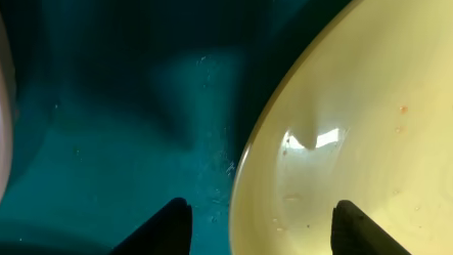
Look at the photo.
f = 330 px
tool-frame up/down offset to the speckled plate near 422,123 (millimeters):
15 up
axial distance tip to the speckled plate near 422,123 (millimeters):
27
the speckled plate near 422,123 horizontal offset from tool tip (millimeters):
56 right
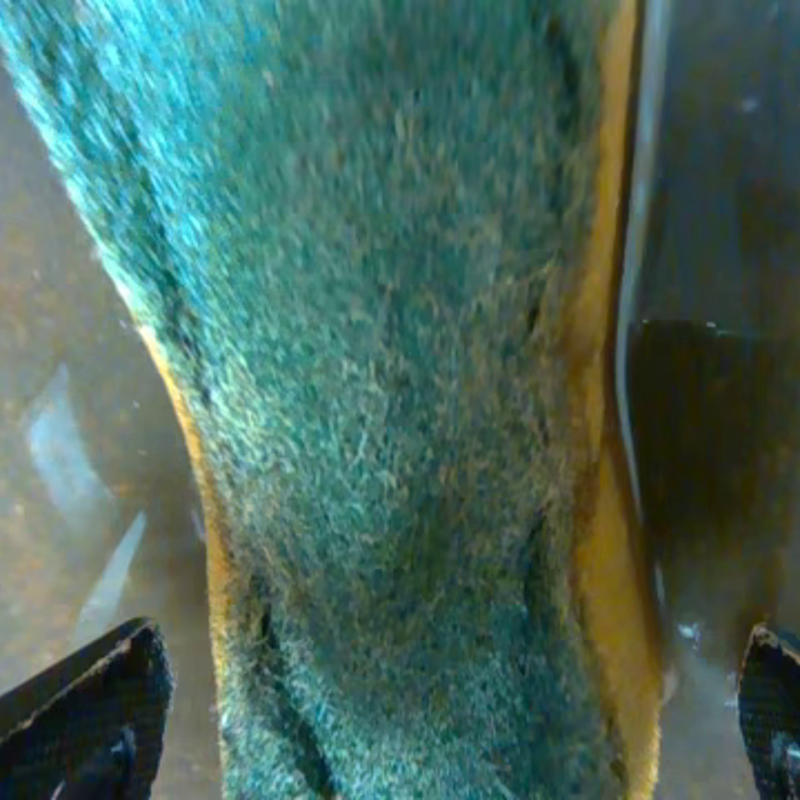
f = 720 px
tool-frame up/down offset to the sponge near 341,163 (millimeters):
62 up
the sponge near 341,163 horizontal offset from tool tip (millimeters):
11 left
